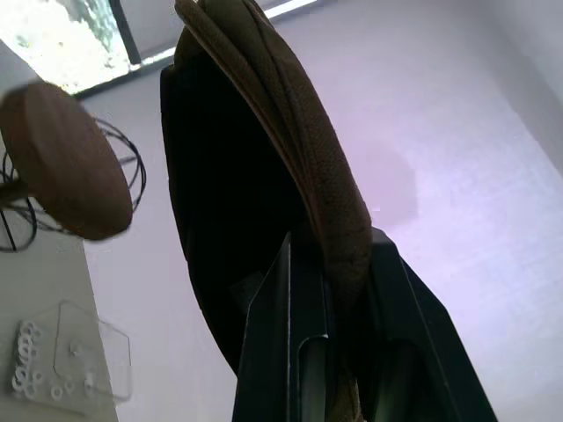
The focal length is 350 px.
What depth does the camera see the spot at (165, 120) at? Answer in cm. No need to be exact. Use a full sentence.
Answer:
The estimated depth of the spot at (165, 120) from the camera is 14 centimetres.
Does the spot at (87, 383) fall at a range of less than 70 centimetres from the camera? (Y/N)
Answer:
Y
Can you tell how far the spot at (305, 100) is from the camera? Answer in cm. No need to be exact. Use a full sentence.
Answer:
The camera is separated from the spot at (305, 100) by 7 centimetres.
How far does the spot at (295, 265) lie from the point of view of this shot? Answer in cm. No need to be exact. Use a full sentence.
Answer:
The estimated depth of the spot at (295, 265) from the camera is 6 centimetres.
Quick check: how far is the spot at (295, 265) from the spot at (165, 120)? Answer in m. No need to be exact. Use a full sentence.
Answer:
The spot at (295, 265) and the spot at (165, 120) are 0.10 metres apart.
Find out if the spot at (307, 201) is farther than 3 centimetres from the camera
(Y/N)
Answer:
Y
